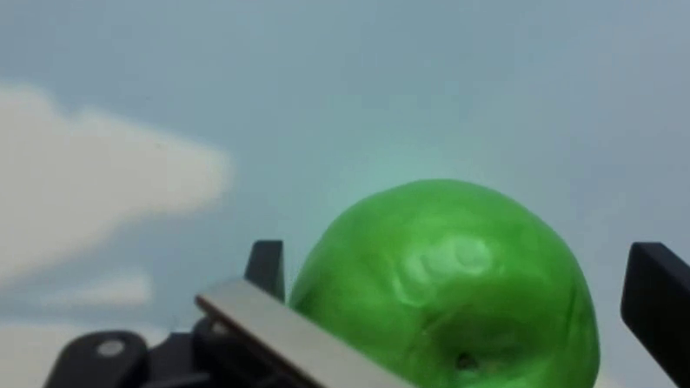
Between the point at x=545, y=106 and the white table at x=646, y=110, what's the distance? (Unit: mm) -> approximately 34 mm
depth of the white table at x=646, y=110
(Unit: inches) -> approximately 8.1 in
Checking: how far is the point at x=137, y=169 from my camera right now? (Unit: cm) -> approximately 19.6 cm
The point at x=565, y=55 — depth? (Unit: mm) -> approximately 199 mm
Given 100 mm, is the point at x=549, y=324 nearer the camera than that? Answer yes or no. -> no
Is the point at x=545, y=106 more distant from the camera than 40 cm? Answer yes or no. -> no
